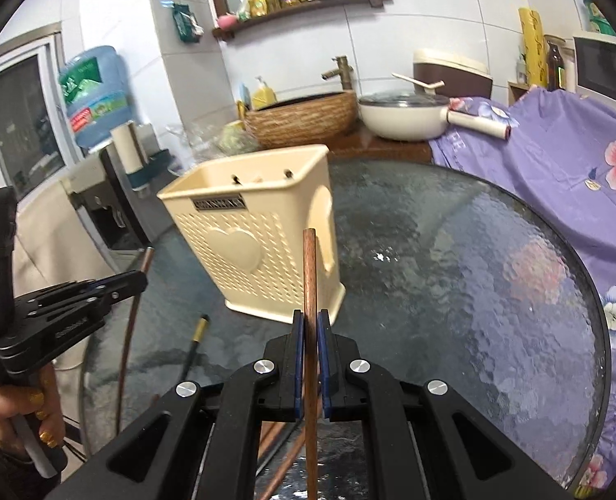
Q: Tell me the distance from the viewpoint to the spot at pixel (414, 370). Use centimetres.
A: 18.7 cm.
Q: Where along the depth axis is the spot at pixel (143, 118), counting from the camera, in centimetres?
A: 75.2 cm.
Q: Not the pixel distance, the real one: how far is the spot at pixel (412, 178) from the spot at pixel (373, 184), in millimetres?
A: 83 mm.
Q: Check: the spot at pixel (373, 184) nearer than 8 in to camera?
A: No.
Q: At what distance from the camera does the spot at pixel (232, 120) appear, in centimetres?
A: 104.2 cm.
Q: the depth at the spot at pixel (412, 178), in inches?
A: 18.2 in.
